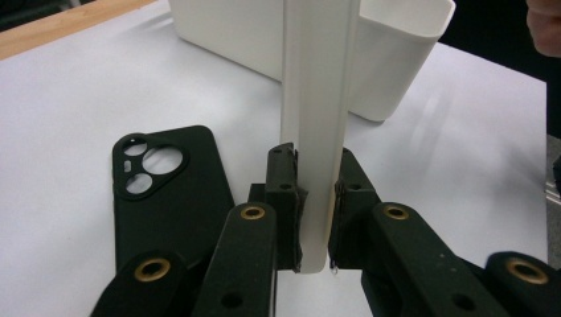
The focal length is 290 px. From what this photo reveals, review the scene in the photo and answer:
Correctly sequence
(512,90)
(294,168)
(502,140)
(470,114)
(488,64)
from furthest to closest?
1. (488,64)
2. (512,90)
3. (470,114)
4. (502,140)
5. (294,168)

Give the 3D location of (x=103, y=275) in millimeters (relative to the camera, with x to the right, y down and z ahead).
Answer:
(-104, 70, 169)

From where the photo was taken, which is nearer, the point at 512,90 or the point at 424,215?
the point at 424,215

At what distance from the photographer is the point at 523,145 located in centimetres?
28.4

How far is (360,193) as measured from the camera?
7.8 centimetres

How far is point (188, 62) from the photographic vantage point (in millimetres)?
312

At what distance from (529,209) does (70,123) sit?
390mm

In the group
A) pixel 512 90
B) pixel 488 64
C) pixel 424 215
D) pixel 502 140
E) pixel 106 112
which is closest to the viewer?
pixel 424 215

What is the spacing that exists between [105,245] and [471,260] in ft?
0.810

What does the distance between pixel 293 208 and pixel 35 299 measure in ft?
0.562

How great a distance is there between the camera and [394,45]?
21.2 centimetres

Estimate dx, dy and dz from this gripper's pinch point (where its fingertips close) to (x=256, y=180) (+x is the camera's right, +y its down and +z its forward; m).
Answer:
(-0.029, 0.011, 0.111)

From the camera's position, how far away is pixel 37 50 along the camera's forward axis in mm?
299

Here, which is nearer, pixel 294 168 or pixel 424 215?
pixel 294 168

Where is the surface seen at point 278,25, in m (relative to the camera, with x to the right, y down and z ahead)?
(-0.001, -0.117, 0.252)

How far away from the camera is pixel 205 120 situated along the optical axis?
0.258 meters

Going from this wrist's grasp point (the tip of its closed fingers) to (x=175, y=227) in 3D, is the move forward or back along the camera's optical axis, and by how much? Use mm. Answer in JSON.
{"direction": "forward", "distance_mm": 69}

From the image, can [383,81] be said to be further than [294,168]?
Yes

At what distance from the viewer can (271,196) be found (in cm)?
8.1

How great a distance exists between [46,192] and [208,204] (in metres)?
0.114

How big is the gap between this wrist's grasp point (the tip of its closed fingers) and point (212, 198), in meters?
0.105

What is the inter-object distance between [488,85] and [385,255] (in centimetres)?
38.4

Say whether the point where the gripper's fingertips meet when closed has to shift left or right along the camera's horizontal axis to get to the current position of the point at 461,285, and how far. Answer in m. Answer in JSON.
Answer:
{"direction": "right", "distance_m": 0.021}

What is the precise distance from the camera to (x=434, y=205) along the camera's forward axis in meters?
0.226

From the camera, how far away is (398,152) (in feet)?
0.849

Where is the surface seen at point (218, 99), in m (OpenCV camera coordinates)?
(-0.059, -0.057, 0.278)

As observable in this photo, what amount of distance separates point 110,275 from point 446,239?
22.6 centimetres
